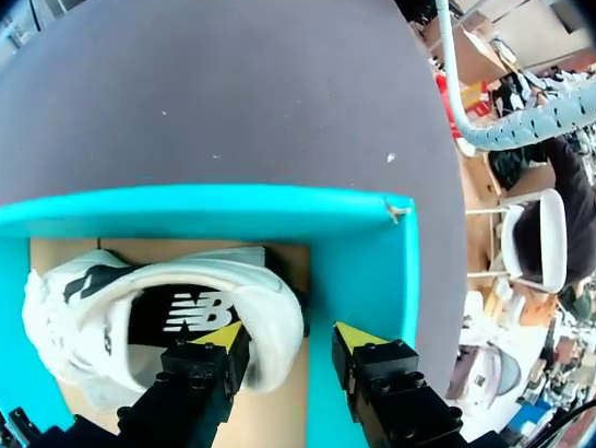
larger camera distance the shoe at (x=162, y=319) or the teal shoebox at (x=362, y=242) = The shoe
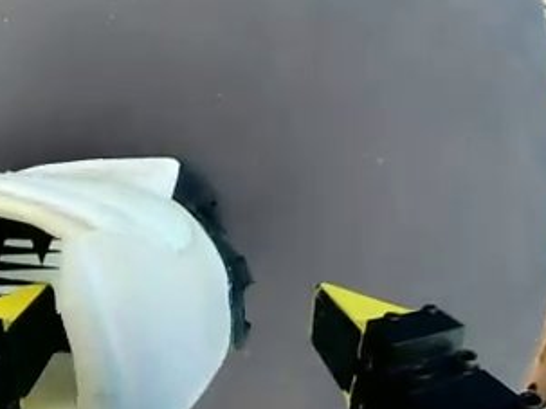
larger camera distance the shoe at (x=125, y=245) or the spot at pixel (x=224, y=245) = The spot at pixel (x=224, y=245)
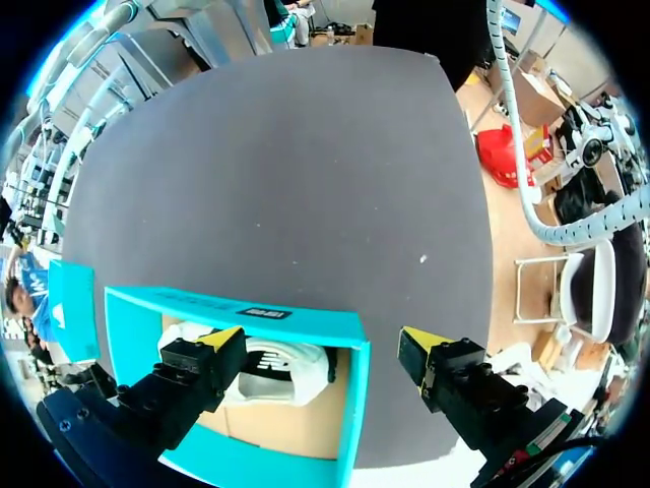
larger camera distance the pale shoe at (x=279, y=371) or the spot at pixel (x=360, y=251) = The spot at pixel (x=360, y=251)
